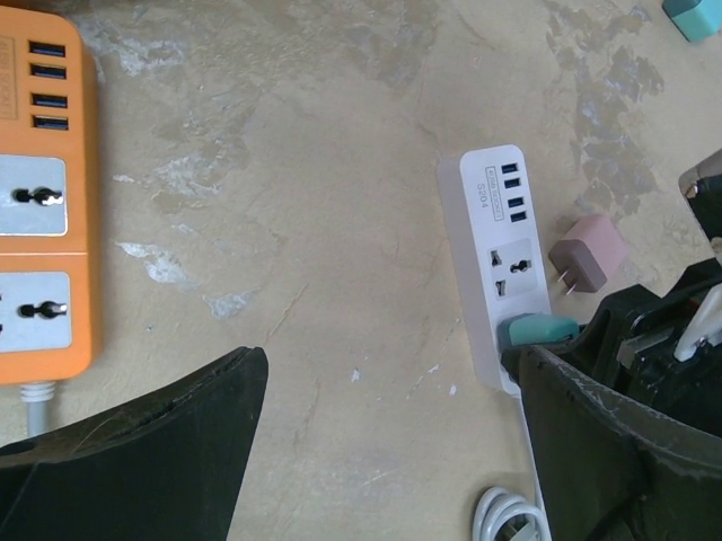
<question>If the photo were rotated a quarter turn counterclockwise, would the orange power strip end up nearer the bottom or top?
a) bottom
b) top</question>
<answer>a) bottom</answer>
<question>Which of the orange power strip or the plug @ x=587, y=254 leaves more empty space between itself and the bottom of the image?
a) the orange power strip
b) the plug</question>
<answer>a) the orange power strip</answer>
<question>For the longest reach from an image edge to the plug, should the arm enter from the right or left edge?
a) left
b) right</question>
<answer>a) left</answer>
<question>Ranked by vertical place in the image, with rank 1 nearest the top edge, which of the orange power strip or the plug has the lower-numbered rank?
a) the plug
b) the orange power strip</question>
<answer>b) the orange power strip</answer>
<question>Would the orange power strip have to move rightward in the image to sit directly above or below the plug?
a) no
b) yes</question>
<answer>b) yes</answer>
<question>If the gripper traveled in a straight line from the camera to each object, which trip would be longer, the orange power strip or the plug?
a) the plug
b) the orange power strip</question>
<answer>a) the plug</answer>
